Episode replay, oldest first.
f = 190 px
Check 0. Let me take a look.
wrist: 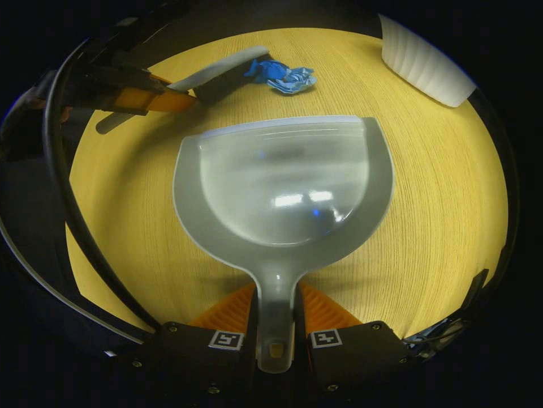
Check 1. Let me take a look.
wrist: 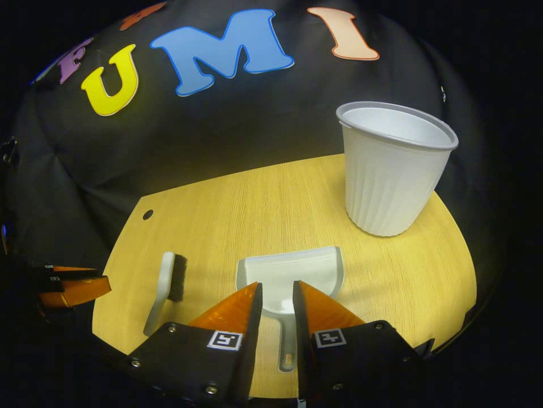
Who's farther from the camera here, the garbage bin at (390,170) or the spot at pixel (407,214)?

the spot at pixel (407,214)

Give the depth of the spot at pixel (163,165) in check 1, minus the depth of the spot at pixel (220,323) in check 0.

45.5cm

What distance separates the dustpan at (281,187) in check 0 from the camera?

15.6cm

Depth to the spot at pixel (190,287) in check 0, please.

16.8cm

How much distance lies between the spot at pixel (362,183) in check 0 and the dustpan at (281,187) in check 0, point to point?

7.2cm

